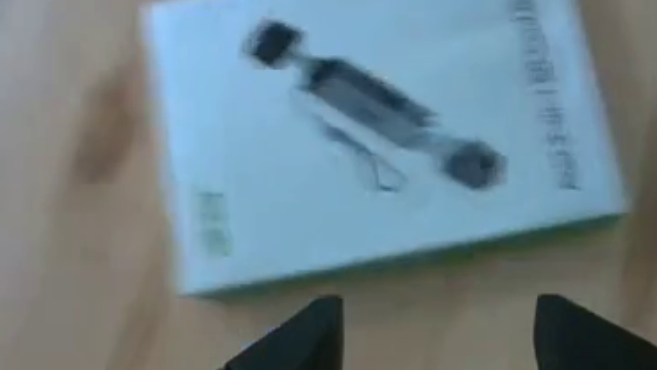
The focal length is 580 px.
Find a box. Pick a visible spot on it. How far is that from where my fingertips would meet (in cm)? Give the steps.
Where the fingertips would meet: at (452, 326), depth ≈ 11.0 cm
Box: at (384, 129), depth ≈ 15.3 cm
Ahead = object depth - fingertip depth = 15.3 - 11.0 = 4.3 cm
Right of the fingertips ≈ -1.4 cm
Down from the fingertips ≈ -4.4 cm
Distance = sqrt(ahead^2 + right^2 + down^2) = sqrt(4.3^2 + (-1.4)^2 + (-4.4)^2) = 6.3 cm
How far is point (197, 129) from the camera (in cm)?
15.8
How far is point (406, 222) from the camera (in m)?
0.148
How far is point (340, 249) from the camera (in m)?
0.148
